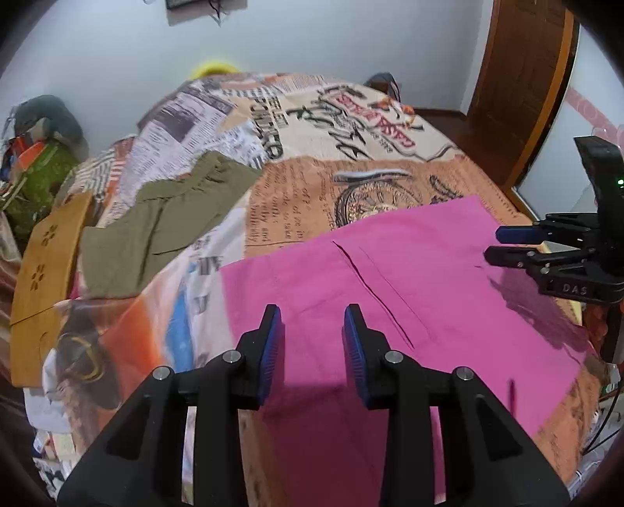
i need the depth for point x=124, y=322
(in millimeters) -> 193 millimeters
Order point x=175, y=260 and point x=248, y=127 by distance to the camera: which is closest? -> point x=175, y=260
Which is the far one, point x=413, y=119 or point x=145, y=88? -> point x=145, y=88
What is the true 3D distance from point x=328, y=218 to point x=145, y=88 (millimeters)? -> 1417 millimeters
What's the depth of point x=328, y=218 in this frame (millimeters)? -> 242 millimeters
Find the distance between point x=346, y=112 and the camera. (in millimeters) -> 445 millimeters
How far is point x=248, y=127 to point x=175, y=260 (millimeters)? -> 318 millimeters
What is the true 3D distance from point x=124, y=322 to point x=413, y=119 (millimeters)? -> 595 millimeters
